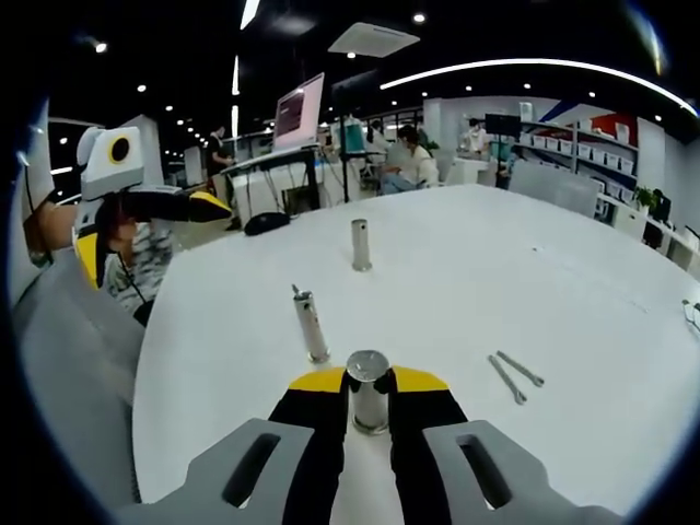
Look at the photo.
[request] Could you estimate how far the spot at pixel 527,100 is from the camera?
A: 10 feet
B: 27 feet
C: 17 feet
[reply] A
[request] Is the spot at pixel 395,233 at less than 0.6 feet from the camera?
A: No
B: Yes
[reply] A
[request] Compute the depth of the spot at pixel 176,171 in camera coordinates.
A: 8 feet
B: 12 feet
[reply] B
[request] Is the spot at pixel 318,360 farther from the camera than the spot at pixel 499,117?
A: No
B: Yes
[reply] A
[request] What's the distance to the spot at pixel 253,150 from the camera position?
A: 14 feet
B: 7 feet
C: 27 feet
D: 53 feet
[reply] A
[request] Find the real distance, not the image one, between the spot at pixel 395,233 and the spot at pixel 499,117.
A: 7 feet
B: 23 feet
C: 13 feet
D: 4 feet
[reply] C
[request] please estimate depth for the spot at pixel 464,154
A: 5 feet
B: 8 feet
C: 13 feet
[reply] C
